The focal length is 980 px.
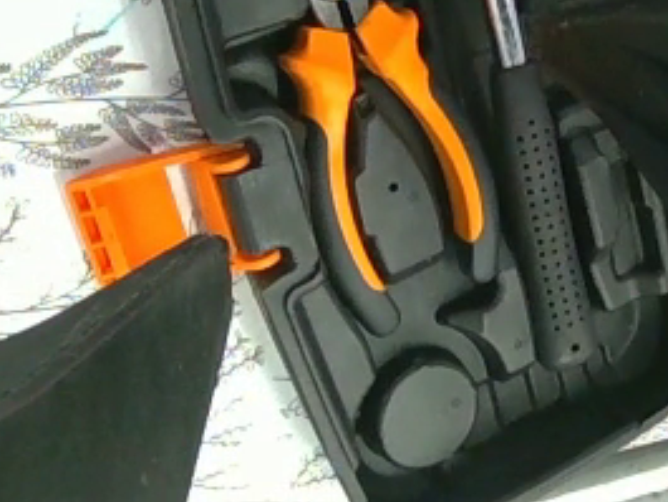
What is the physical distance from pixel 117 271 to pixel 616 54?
0.143 meters

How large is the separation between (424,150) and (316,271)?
0.047m

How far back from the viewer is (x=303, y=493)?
0.326 meters

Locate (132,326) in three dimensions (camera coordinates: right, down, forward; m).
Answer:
(-0.022, 0.008, 0.114)

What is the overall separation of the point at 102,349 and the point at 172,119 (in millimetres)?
181

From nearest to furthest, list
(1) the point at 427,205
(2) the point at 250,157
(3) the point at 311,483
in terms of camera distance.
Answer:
(2) the point at 250,157 → (1) the point at 427,205 → (3) the point at 311,483

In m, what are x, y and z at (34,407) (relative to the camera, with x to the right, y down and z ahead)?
(-0.025, 0.013, 0.092)

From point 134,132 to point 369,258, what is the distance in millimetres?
75

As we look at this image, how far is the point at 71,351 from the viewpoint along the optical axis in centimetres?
10.4

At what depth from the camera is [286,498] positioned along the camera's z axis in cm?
32.4

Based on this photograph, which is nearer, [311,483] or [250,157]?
[250,157]

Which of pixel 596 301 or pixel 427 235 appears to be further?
pixel 596 301

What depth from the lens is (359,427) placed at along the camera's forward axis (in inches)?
12.12

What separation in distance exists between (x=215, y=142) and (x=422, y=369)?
3.88 inches

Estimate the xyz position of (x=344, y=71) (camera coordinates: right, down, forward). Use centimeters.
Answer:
(0.3, -4.9, 26.7)

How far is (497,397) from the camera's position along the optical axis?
1.091 ft

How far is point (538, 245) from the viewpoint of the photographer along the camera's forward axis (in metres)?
0.310

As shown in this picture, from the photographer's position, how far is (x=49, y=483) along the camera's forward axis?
0.095 m

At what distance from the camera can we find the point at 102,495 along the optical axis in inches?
4.22

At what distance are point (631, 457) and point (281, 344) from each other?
0.174 metres

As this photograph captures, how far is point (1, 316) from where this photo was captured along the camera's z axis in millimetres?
277

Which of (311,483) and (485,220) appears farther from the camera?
(311,483)

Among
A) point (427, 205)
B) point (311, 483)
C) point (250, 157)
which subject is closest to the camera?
point (250, 157)
